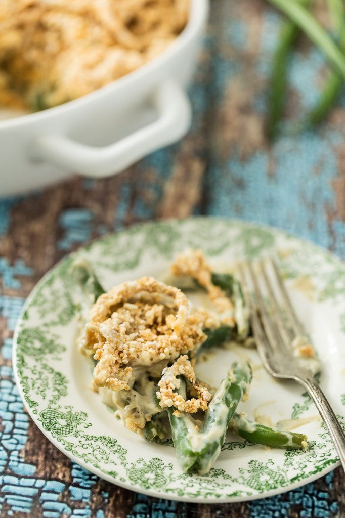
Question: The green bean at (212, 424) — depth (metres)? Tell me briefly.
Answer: Around 0.445 meters.

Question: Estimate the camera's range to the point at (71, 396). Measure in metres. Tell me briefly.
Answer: 0.480 meters from the camera.

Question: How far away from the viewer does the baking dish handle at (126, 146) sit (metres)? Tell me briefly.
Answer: 0.565 meters or so.

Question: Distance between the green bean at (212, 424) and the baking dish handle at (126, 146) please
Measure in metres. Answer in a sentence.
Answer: I get 0.195 meters.

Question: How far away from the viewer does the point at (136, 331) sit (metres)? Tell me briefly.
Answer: Looks like 0.476 meters.

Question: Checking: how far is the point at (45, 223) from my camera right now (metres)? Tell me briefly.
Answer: Approximately 0.632 meters.

